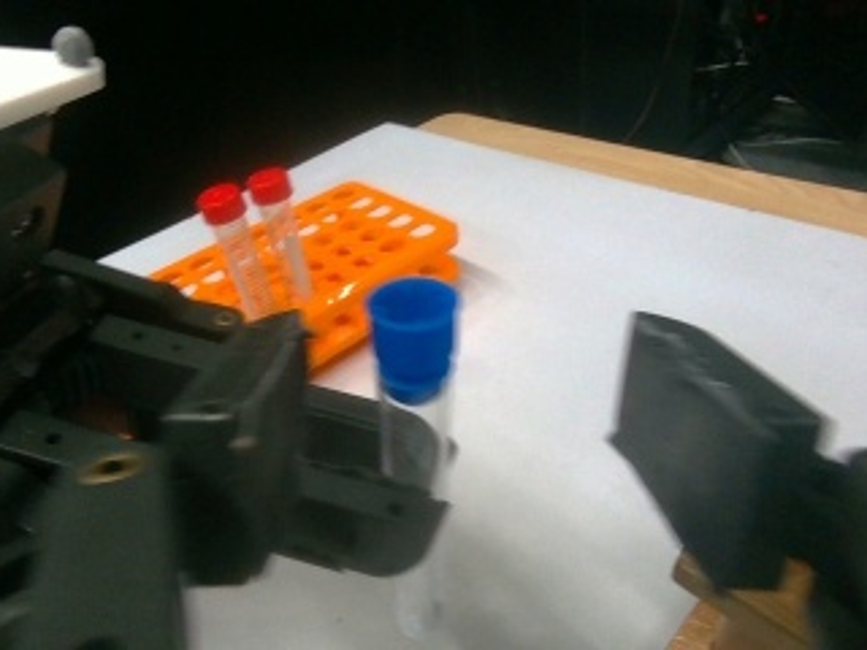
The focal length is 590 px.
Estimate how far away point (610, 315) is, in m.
0.347
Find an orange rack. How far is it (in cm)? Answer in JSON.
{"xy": [375, 239], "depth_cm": 37.0}
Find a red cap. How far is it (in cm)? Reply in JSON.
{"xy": [269, 182], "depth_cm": 28.2}
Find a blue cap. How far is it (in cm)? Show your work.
Pixel: (413, 304)
Endpoints: (411, 277), (411, 402)
Apparent size = 402 − 277 = 125 px
Physical size ≈ 2.3 cm
Distance from the camera = focal length × physical size / apparent size = 590 × 2.3 / 125 = 10.9 cm
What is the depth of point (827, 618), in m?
0.061
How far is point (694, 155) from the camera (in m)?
1.663
